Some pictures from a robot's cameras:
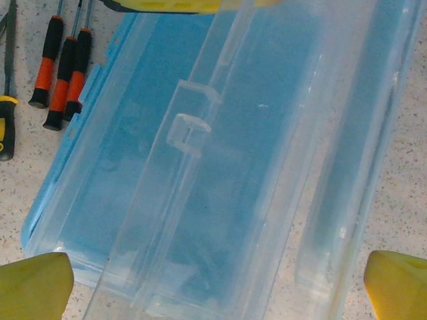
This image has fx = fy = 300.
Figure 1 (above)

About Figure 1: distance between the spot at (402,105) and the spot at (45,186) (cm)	36.1
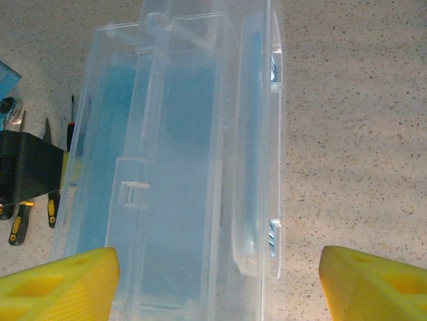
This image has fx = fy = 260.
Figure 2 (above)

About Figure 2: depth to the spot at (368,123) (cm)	30.8
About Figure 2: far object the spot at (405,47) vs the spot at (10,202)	spot at (405,47)
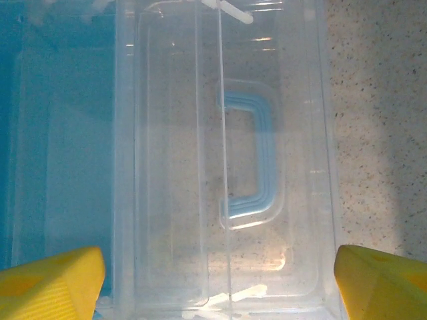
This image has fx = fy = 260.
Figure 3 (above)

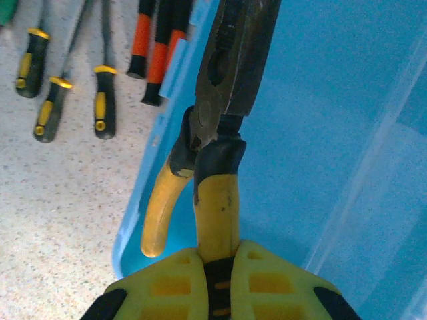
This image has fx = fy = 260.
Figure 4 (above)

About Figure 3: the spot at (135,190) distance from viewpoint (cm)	27.6
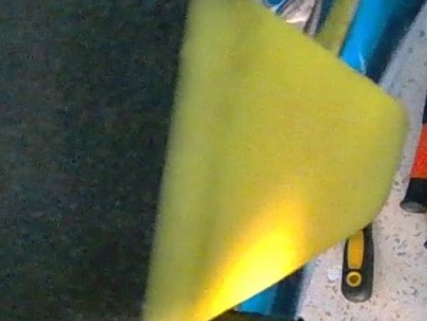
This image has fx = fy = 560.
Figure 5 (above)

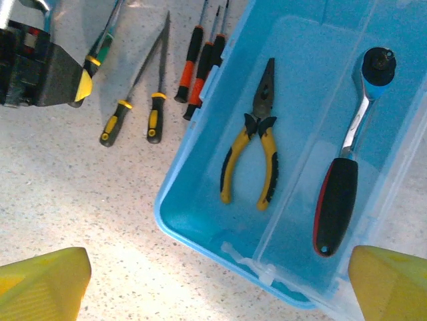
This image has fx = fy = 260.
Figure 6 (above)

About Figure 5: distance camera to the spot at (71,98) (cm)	4.8
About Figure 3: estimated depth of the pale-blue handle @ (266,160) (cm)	27.8
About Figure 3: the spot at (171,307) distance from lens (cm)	26.3
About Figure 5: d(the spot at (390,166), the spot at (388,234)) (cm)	25.4
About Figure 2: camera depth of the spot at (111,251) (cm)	9.0
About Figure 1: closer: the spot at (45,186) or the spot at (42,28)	spot at (45,186)
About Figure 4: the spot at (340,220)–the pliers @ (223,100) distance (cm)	16.0
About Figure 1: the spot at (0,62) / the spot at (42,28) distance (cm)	5.2
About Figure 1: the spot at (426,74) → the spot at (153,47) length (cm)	30.8
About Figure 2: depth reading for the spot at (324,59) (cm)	33.8
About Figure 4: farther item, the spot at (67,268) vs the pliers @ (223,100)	spot at (67,268)
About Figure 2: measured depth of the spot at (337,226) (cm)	28.8
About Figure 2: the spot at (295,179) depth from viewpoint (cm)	30.9
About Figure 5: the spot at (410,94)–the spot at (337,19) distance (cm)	27.8
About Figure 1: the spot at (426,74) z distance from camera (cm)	33.6
